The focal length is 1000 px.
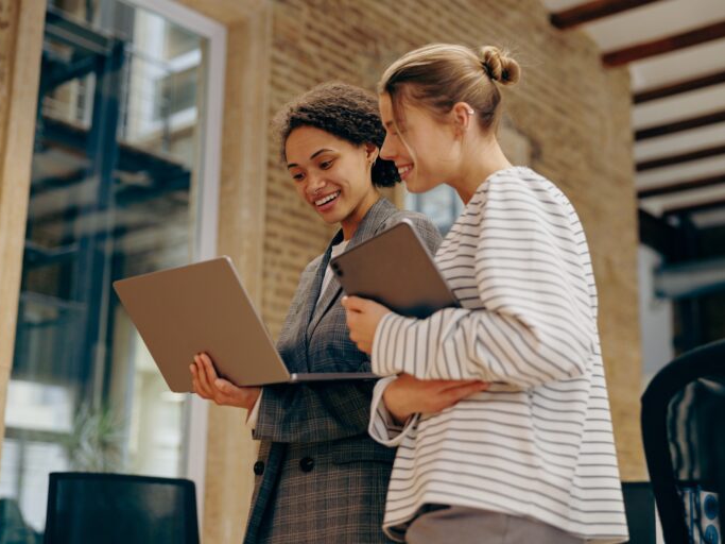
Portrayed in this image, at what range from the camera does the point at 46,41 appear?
14.4 ft

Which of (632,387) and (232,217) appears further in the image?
(632,387)

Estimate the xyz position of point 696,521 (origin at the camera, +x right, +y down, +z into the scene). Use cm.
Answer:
(41, 30, 121)

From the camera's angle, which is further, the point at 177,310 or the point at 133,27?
the point at 133,27

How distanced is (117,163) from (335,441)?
328 centimetres

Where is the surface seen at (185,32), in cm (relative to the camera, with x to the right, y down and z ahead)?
(-88, -119, 496)

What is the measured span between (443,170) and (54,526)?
1.70 metres

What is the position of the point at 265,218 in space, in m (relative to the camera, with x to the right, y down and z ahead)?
(-0.47, -0.26, 4.82)

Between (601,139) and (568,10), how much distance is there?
43.1 inches

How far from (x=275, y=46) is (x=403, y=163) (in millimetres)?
3553

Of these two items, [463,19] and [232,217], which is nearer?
[232,217]

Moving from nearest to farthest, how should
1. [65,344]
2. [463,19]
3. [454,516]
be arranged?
[454,516] < [65,344] < [463,19]

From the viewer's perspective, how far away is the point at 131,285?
1953 millimetres

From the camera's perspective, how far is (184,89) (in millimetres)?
4968

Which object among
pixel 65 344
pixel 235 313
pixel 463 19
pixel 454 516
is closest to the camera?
pixel 454 516

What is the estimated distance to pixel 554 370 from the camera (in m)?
1.38

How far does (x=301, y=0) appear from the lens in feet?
17.2

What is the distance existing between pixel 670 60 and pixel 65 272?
582 cm

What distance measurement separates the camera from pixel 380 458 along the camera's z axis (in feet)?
5.85

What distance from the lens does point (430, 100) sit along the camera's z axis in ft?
5.24

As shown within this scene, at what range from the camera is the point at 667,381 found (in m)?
1.17

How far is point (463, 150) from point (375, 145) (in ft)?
1.73

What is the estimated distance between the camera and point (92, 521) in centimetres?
279
